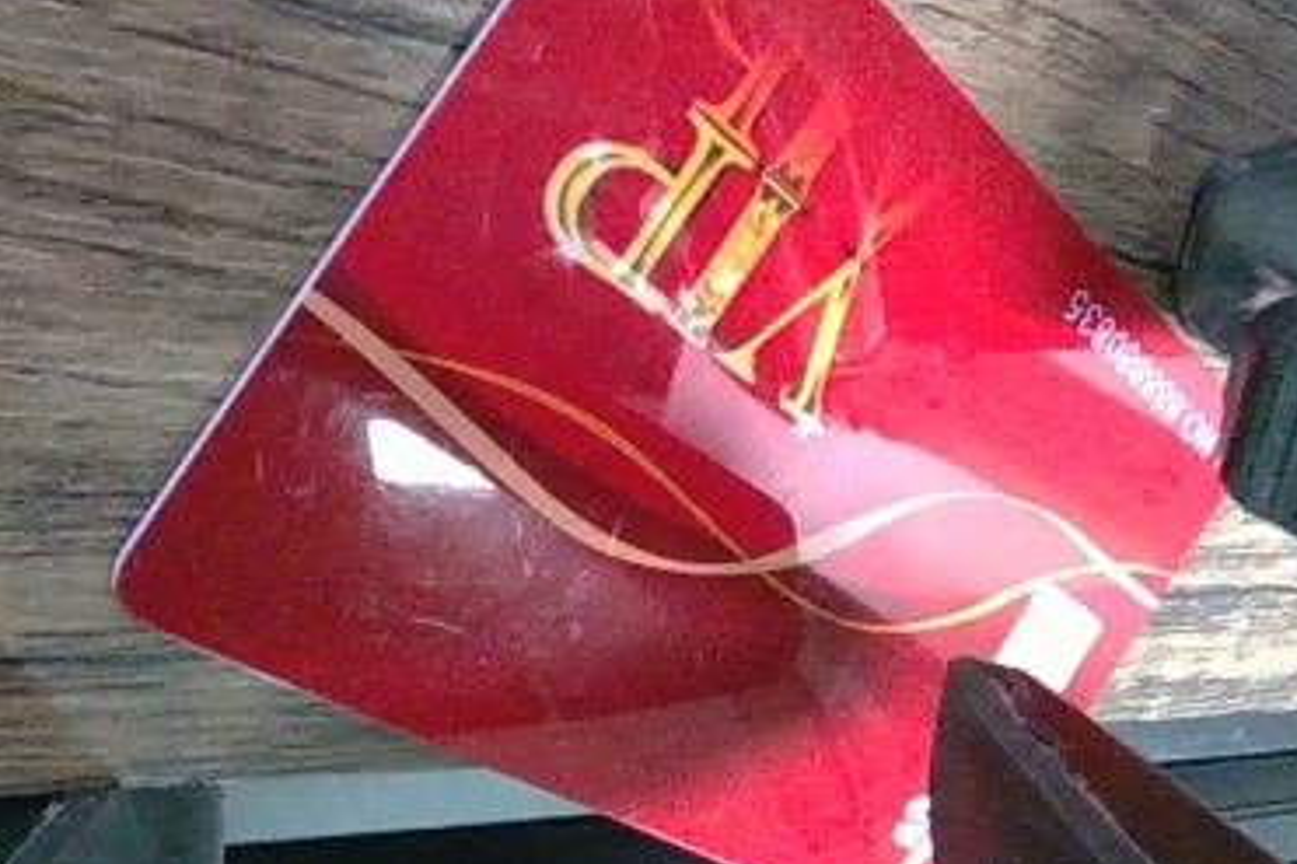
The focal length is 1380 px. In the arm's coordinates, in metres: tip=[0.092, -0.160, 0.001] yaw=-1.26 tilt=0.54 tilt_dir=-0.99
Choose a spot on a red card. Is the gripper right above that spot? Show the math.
Red card: at (707, 397)
Going straight down, the gripper lands at: (578, 752)
Error right in the image ~ 0.009 m
Error up in the image ~ 0.027 m
Image right, in the arm's axes = (cos(yaw), sin(yaw)) = (cos(-1.26), sin(-1.26)) = (0.306, -0.952)
Image up, in the arm's axes = (-sin(yaw), cos(yaw)) = (0.952, 0.306)
Move = error right * image right + error up * image up = 0.009 * (0.306, -0.952) + 0.027 * (0.952, 0.306) = (0.028, 0.000) m
Target = tip + move = (0.092, -0.160) + (0.028, 0.000) = (0.120, -0.160) m
Length of the move = sqrt(0.028**2 + 0.000**2) = 0.028 m
Lined up (within 0.02 m)? 0.028 >= 0.02, so no
